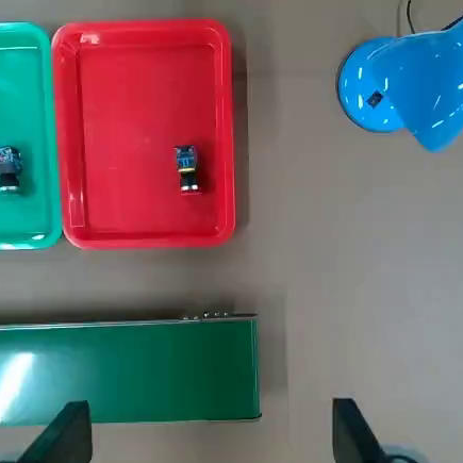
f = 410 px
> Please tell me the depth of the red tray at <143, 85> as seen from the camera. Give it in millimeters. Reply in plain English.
The camera sees the red tray at <143, 85> at a depth of 631 millimeters.
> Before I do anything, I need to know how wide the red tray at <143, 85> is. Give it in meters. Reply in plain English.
In reality, the red tray at <143, 85> is 0.261 meters wide.
